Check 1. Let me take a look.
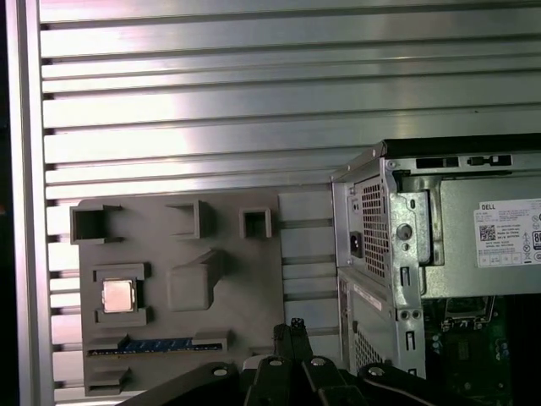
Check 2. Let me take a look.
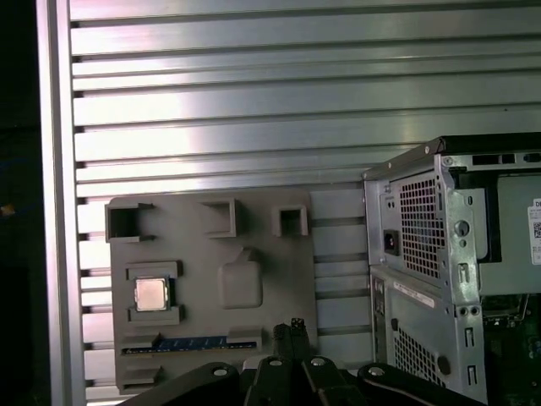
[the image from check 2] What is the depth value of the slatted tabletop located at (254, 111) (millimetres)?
376 millimeters
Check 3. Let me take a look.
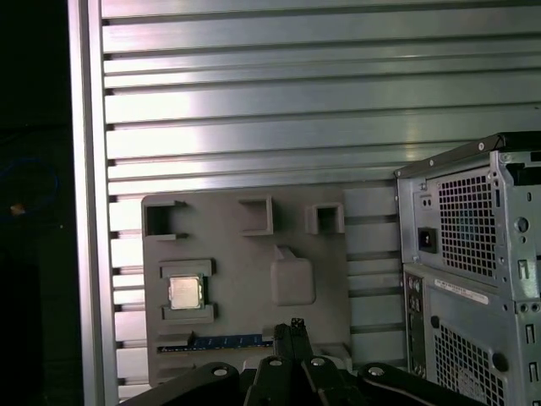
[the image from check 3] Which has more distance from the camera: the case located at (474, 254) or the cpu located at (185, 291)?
The cpu
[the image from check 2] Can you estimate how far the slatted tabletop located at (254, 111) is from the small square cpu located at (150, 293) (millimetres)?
227 millimeters
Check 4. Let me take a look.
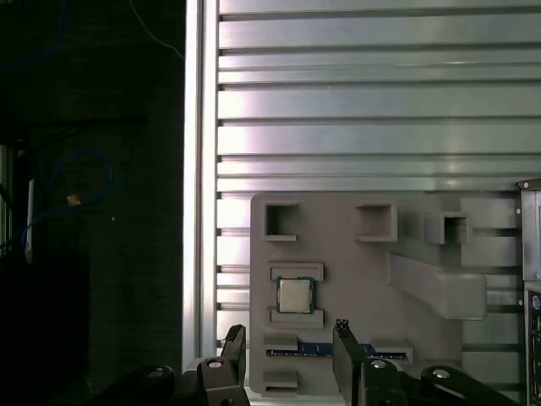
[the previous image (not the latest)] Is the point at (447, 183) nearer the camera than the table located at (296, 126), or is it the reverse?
The point at (447, 183)
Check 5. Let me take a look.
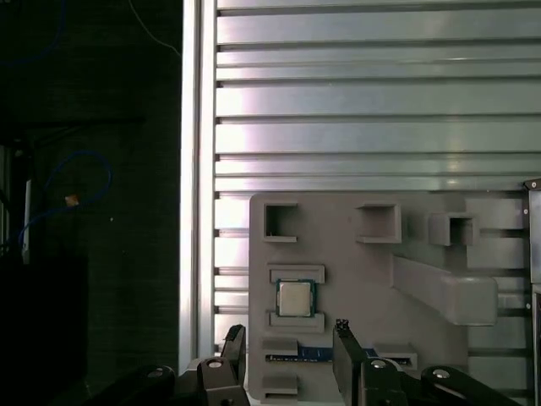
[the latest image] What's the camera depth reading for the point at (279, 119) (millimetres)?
358 millimeters
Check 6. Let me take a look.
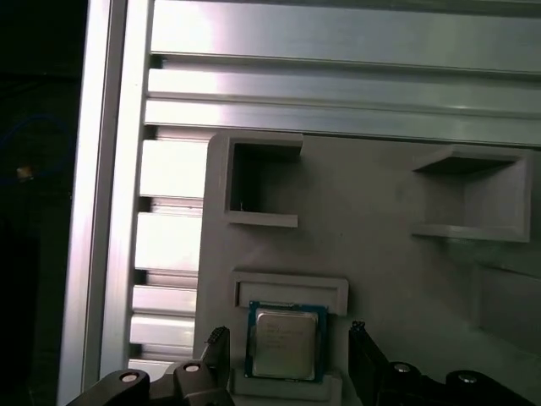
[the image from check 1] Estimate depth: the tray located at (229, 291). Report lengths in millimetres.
364 millimeters
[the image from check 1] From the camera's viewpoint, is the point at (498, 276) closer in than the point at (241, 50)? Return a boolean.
True
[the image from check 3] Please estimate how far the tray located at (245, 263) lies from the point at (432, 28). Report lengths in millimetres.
341 millimeters
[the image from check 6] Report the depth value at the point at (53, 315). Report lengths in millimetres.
1045 millimeters
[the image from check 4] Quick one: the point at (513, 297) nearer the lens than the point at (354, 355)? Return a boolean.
False
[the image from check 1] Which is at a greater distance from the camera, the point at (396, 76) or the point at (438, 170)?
The point at (396, 76)
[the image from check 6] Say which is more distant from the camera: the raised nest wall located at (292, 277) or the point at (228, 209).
The raised nest wall located at (292, 277)
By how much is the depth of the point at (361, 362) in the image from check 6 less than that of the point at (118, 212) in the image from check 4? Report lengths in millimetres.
1129 millimeters
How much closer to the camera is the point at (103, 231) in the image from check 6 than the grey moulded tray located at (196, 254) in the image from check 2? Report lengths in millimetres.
178 millimeters
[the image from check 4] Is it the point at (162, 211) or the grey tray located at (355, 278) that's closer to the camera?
The grey tray located at (355, 278)
